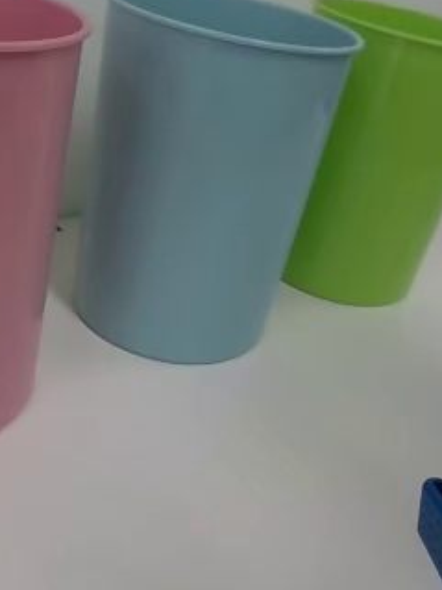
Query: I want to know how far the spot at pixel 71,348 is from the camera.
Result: 0.504 m
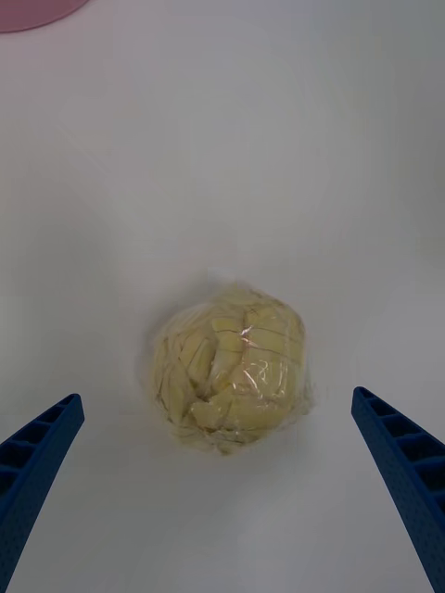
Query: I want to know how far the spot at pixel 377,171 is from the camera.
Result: 0.221 m
